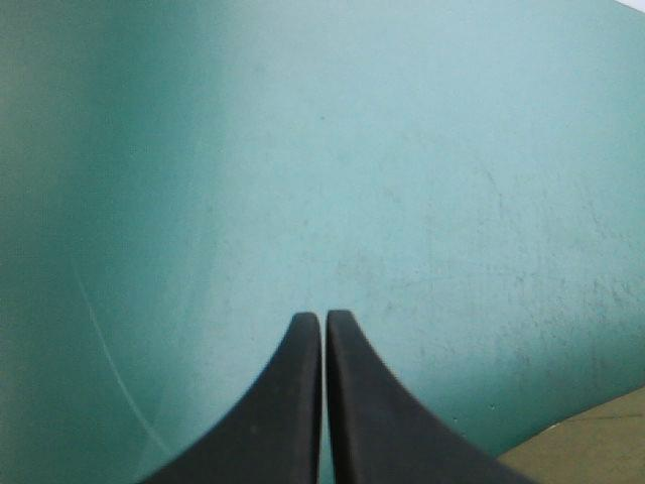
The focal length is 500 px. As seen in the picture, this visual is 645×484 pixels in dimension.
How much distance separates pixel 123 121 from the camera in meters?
0.314

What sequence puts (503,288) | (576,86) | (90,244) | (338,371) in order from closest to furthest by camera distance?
(338,371), (90,244), (503,288), (576,86)

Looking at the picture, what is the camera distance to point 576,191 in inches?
16.74

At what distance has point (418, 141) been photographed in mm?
388

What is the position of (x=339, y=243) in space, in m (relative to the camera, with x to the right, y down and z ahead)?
(0.014, 0.018, 0.335)

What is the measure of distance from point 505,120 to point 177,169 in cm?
27.6

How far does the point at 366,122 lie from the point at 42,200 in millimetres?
222

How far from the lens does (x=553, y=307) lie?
0.376m

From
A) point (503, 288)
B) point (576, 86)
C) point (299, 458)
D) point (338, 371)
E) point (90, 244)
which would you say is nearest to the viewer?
point (299, 458)

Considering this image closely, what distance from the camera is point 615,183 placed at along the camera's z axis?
44.3 cm

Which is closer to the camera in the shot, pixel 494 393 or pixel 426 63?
pixel 494 393

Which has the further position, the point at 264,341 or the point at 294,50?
the point at 294,50

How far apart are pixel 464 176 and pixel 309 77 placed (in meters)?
0.142

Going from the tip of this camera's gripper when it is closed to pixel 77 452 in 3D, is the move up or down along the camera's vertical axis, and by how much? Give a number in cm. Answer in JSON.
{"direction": "down", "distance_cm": 8.4}

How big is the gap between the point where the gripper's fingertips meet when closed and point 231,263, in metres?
0.194

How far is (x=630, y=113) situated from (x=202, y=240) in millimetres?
427

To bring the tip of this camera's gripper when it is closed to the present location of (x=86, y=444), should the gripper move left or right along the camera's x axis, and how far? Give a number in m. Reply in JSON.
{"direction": "left", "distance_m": 0.117}

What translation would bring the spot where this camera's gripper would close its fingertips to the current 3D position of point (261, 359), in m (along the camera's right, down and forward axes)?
(-0.035, 0.052, 0.173)

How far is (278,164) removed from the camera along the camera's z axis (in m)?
0.341

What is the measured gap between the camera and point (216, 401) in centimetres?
27.7

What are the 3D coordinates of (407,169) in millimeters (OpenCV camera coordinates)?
(67, -36, 375)

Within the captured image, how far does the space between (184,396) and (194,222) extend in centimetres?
10.1

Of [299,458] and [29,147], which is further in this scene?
[29,147]

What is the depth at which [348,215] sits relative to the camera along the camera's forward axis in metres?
0.345

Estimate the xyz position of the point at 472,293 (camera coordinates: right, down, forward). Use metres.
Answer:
(0.109, 0.055, 0.356)

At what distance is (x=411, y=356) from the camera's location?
0.325 metres

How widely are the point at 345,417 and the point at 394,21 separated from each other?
1.322 feet
